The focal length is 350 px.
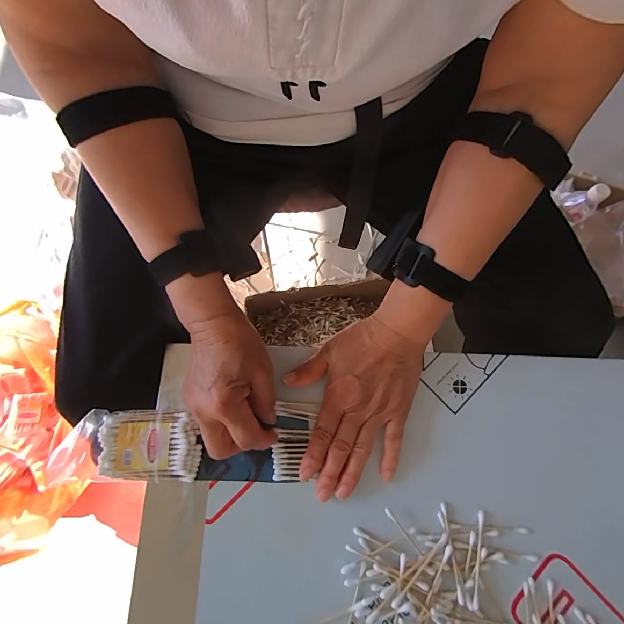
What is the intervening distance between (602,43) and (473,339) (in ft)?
1.08

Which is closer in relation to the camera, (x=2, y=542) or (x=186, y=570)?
(x=186, y=570)

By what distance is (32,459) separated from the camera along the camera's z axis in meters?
0.66

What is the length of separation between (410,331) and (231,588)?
271mm

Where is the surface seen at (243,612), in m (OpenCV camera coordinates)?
(-0.058, 0.255, 0.294)

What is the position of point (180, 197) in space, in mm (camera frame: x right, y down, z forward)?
(-102, -89, 268)

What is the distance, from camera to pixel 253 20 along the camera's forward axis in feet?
0.51

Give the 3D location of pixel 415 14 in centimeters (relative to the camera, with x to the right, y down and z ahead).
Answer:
(4.8, -13.7, 15.9)

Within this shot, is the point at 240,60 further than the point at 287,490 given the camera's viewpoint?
No

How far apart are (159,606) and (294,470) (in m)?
0.15

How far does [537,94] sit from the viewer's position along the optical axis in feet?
0.72

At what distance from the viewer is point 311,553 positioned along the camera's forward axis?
30.6 cm

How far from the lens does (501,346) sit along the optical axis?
42.5cm

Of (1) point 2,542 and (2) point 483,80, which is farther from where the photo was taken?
(1) point 2,542

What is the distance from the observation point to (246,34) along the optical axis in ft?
0.53

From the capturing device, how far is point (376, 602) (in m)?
0.29

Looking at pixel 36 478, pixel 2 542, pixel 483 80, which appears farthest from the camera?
pixel 36 478

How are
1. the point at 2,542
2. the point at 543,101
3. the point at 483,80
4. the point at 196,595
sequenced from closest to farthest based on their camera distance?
the point at 543,101, the point at 483,80, the point at 196,595, the point at 2,542

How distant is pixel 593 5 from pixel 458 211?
0.402 ft

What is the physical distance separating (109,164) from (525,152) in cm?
28.7

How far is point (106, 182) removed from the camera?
252 mm

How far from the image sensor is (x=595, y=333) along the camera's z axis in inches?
13.79

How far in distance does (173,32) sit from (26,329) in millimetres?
657
